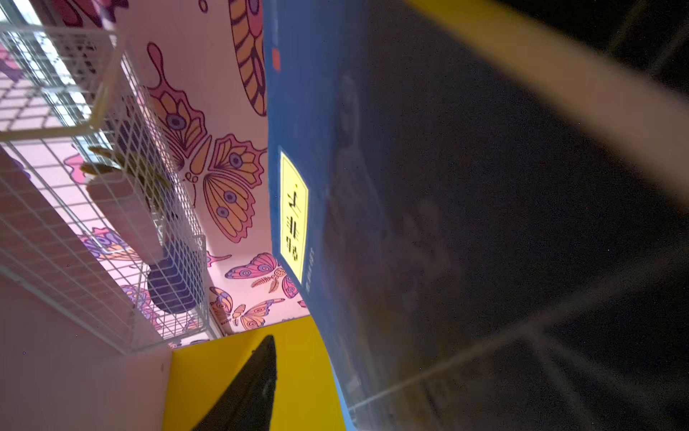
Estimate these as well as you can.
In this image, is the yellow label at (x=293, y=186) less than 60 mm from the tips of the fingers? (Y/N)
N
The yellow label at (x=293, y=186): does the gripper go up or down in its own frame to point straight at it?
up
